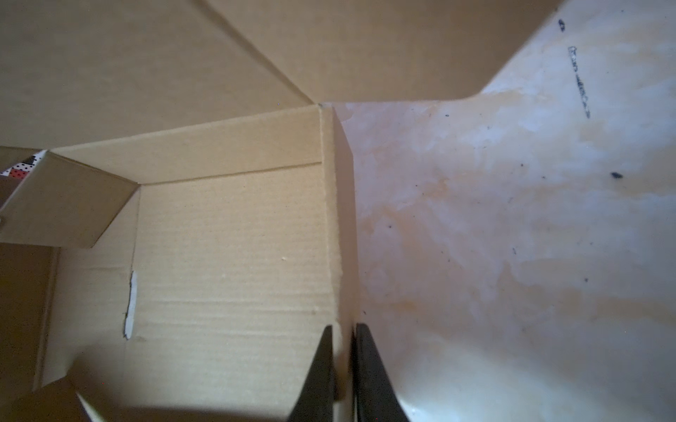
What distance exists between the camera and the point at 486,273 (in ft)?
0.428

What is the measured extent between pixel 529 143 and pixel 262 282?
0.168 metres

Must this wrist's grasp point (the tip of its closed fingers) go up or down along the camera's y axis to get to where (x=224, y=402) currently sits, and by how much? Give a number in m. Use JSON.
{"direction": "down", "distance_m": 0.054}

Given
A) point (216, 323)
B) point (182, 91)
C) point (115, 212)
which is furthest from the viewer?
point (115, 212)

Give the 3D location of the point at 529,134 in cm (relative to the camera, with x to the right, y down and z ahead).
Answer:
(10.5, -3.8, 13.3)

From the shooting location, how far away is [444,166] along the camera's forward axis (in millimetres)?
157

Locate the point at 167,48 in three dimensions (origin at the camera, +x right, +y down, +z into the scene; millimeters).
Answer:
(-36, -30, 48)

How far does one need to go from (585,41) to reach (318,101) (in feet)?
0.523

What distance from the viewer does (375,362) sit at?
0.245 feet

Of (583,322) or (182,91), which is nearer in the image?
(182,91)

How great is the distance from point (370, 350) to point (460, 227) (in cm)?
9.5

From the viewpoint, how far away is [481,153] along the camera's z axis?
146 millimetres

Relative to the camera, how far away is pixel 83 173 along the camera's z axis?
0.134 meters

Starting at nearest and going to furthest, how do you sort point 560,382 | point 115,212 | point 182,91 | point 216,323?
point 182,91 < point 560,382 < point 216,323 < point 115,212

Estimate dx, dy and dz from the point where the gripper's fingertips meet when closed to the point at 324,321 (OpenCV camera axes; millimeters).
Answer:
(-9, 6, 30)

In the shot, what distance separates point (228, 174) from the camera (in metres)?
0.149

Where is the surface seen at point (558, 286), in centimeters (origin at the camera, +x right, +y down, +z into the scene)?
(10.3, 3.6, 11.3)

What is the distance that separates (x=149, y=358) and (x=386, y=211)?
17.8 cm

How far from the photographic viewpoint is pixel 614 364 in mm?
98

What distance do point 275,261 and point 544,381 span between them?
0.142m

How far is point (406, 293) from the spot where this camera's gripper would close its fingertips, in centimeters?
7.2

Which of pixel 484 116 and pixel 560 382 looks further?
pixel 484 116

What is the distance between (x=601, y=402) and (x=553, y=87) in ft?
0.469

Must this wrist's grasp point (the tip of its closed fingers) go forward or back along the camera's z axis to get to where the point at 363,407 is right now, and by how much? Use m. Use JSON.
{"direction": "back", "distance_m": 0.027}

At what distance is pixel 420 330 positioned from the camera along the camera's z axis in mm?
143

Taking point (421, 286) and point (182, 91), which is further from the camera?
point (421, 286)

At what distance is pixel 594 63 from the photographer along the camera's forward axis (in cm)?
12.4
